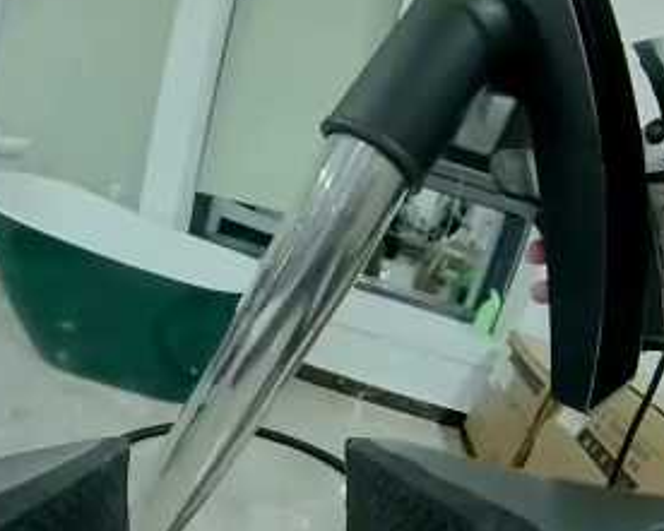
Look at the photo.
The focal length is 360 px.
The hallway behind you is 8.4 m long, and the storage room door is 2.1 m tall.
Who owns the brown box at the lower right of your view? Can't tell from the photo.
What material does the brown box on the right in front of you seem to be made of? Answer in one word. Cardboard
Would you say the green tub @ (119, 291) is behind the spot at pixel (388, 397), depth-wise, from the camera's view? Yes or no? no
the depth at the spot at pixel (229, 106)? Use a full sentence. The scene depth at the spot at pixel (229, 106) is 1.63 metres.
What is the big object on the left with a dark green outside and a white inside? It is a bathtub.
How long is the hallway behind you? 8.4 m
